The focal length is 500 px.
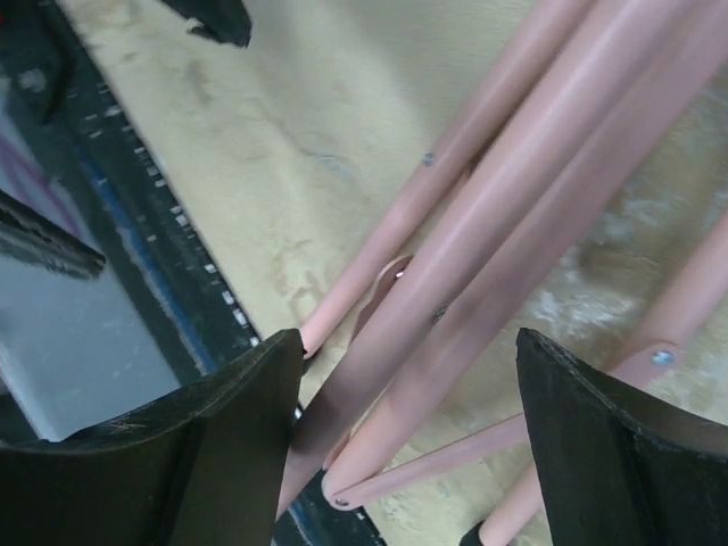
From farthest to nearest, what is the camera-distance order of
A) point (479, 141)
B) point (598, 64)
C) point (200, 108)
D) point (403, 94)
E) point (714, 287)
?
point (200, 108)
point (403, 94)
point (479, 141)
point (714, 287)
point (598, 64)

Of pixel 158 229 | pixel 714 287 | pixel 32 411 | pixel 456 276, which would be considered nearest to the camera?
pixel 456 276

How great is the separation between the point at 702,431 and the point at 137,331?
39.2 cm

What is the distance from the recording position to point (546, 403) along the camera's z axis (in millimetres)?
117

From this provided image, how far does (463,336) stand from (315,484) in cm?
22.0

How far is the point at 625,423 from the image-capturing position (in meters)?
0.07

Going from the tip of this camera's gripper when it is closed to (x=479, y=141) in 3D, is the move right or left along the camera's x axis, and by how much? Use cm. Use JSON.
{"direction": "right", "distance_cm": 2.5}

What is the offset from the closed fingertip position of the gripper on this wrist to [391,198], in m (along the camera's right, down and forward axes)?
(-0.001, -0.059, 0.056)

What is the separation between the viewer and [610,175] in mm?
120

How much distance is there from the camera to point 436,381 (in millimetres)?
145

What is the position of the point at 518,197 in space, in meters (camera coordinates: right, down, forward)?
(0.030, -0.015, 0.093)

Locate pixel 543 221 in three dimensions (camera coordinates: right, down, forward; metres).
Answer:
(0.046, -0.013, 0.122)

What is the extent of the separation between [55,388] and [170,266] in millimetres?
353

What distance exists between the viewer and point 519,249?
12.5 centimetres

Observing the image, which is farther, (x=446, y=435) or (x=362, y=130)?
(x=446, y=435)

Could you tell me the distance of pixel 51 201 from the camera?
405mm

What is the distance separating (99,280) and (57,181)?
0.08 metres

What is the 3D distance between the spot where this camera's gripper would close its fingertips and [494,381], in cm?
7.0

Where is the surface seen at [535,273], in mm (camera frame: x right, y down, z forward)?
(46, 0, 130)

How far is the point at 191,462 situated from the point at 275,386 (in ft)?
0.14

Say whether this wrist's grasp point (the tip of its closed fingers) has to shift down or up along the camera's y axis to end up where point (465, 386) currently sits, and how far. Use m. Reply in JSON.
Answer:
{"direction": "down", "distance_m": 0.021}

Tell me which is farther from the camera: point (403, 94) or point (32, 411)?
point (32, 411)

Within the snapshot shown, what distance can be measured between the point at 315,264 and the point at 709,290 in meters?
0.17

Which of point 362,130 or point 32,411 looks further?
point 32,411

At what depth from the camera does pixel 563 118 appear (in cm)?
8.6

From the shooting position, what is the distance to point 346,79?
198mm

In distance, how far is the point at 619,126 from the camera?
11.3 cm
